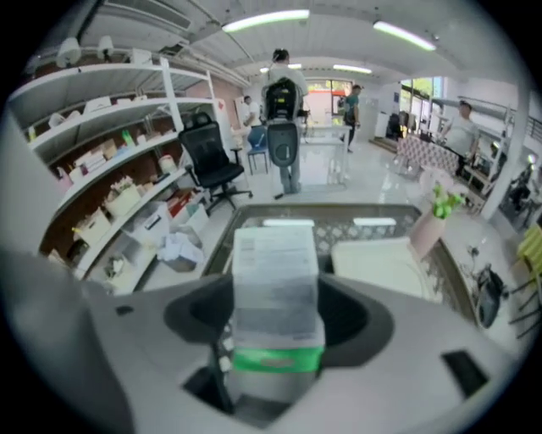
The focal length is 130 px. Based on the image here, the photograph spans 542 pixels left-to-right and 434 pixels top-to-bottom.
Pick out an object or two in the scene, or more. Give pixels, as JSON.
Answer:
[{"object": "small package", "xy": [276, 280]}, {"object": "container", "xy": [381, 264]}]

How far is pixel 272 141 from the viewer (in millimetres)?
1079

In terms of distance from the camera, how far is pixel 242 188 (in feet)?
6.330

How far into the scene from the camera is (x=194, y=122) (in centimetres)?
118.6

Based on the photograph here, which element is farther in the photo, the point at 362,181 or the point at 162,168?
the point at 362,181

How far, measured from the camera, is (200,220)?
129.0cm

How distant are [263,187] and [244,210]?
1542mm

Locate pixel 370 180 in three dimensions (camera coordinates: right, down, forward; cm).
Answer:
(158.6, -53.3, 177.8)

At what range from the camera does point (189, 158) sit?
134.4 centimetres

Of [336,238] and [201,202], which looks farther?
[201,202]

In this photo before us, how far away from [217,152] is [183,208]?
813 millimetres

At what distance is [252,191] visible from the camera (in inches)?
72.00

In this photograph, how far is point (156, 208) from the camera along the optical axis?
89.4 centimetres

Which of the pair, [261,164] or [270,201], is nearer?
[270,201]

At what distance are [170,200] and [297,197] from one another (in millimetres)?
1626

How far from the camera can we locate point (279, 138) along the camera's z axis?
3.482 feet

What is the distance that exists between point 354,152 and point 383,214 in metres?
3.739

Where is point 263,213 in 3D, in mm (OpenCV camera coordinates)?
(-33, 3, 382)
